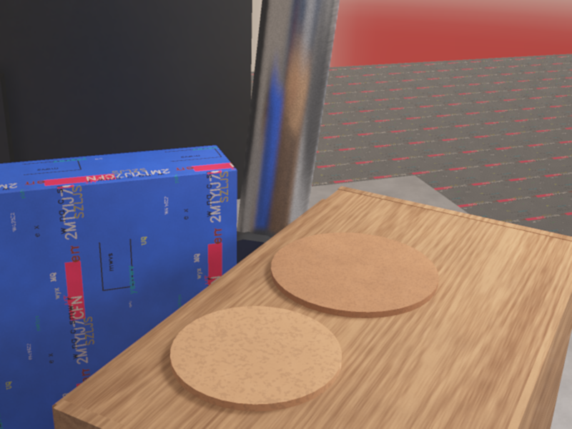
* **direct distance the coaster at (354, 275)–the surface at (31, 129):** 50.5 centimetres.
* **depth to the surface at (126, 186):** 52.0 centimetres.
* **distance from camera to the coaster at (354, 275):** 46.2 centimetres.
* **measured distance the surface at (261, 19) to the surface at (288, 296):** 26.5 centimetres.
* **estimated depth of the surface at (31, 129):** 83.4 centimetres.
